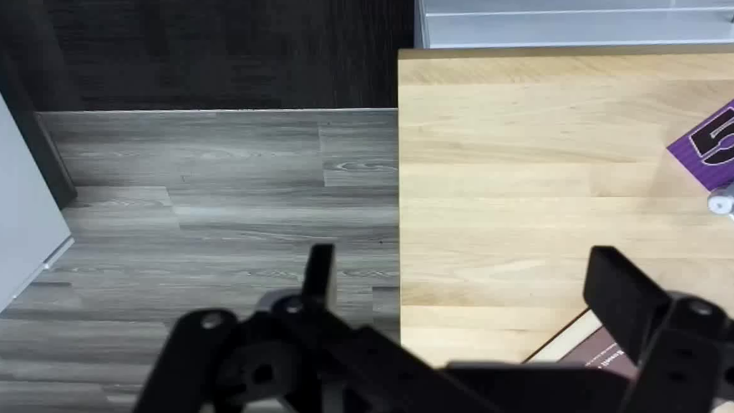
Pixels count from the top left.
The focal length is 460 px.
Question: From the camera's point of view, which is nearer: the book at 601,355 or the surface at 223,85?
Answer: book at 601,355

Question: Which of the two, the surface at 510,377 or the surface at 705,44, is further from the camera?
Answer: surface at 705,44

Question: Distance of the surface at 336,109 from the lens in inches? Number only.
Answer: 53.9

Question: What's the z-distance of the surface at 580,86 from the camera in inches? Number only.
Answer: 16.9

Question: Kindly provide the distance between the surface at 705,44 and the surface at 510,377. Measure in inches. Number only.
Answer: 19.6

